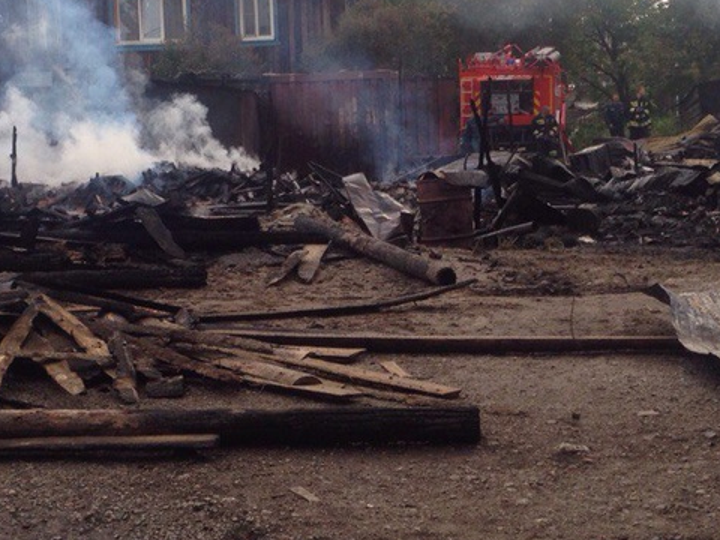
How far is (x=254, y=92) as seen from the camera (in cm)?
2297

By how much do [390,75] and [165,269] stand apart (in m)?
14.3

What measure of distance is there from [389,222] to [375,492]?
8952 mm

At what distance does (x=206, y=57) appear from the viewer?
29359 mm

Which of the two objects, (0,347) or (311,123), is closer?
(0,347)

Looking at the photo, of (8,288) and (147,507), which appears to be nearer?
(147,507)

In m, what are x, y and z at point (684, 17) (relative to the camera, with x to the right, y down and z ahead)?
(10.15, -7.90, 34.79)

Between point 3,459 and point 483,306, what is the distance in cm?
530

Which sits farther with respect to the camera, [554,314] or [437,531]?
[554,314]

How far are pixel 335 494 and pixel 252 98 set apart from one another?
731 inches

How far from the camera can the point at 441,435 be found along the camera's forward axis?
18.5 ft

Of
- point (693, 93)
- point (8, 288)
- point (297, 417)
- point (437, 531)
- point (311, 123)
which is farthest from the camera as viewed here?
point (693, 93)

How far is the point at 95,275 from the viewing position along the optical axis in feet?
33.1

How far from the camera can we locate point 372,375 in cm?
647

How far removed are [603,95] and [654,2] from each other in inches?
193

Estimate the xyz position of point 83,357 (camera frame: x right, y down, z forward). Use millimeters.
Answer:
(-1691, 536, 6713)

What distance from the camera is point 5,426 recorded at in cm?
551

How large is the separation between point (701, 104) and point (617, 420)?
27.3 m

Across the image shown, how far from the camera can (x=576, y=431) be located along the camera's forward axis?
600 centimetres

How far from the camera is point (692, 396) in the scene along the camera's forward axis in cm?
653

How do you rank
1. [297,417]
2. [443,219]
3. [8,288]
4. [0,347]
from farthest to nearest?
1. [443,219]
2. [8,288]
3. [0,347]
4. [297,417]

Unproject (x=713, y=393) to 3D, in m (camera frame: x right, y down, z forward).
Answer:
(2.08, 0.73, 6.56)

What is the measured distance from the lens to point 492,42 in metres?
33.7
